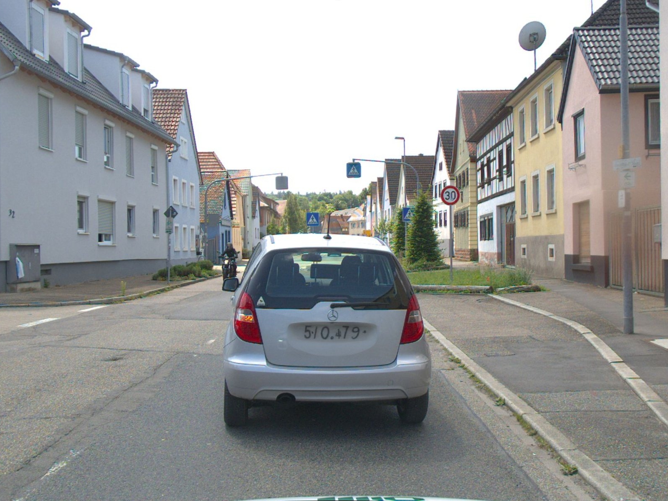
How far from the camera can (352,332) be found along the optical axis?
211 inches

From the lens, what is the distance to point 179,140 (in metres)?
38.9

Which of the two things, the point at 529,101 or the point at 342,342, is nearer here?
the point at 342,342

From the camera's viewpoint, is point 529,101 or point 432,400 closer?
point 432,400

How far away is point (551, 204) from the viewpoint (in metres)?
24.9

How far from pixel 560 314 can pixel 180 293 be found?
12648 millimetres

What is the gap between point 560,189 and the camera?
23432mm

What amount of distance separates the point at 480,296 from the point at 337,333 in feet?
43.9

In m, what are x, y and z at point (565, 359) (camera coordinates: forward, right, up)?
(8.53, 2.93, -1.31)

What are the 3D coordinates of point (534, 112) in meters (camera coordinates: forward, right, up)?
(26.97, 8.02, 5.26)

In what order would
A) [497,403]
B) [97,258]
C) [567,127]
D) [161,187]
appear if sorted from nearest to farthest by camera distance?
[497,403]
[567,127]
[97,258]
[161,187]

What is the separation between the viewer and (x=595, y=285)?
18.9 metres

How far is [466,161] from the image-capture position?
44.9 meters

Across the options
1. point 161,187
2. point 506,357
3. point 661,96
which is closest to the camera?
point 506,357

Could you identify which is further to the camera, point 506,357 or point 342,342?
point 506,357

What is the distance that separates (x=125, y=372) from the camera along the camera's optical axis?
26.3ft

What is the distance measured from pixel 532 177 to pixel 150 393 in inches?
896

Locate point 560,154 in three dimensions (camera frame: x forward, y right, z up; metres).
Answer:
(23.31, 7.85, 3.17)

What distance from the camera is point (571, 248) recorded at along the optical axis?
21512 mm

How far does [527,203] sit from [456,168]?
76.6 feet

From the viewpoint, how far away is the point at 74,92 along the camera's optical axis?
22758 mm

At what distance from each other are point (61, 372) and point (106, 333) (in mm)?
3624

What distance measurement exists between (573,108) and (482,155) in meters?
17.0
